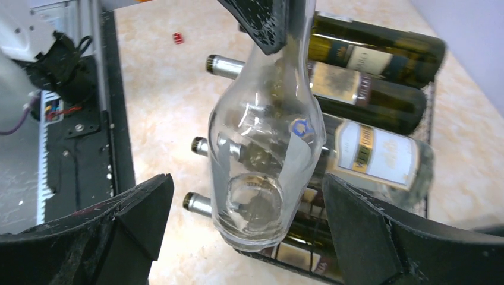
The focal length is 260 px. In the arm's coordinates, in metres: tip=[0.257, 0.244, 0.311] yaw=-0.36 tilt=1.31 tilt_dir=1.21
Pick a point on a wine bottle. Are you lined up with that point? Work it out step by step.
Wine bottle: at (375, 102)
Spot straight below the gripper: (246, 196)
Gap right in the picture ≈ 0.156 m
Gap up in the picture ≈ 0.136 m
Picture right, in the arm's axes = (cos(yaw), sin(yaw)) = (cos(-0.36), sin(-0.36)) = (0.936, -0.352)
Picture up, in the arm's axes = (-sin(yaw), cos(yaw)) = (0.352, 0.936)
Move = gap right * picture right + gap up * picture up = 0.156 * (0.936, -0.352) + 0.136 * (0.352, 0.936) = (0.194, 0.072) m
Target = tip + move = (0.257, 0.244) + (0.194, 0.072) = (0.451, 0.316) m
Distance to move = sqrt(0.194^2 + 0.072^2) = 0.207 m
Lined up (within 0.02 m)? 0.207 >= 0.02, so no
